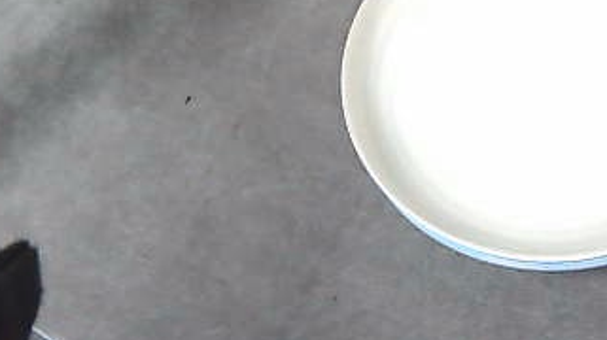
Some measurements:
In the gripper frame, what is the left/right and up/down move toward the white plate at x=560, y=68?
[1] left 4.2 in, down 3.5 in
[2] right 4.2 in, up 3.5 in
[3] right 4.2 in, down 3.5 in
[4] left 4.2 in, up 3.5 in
[3] right 4.2 in, down 3.5 in
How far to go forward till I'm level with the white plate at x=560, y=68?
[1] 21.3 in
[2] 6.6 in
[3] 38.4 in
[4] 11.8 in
[4] 11.8 in
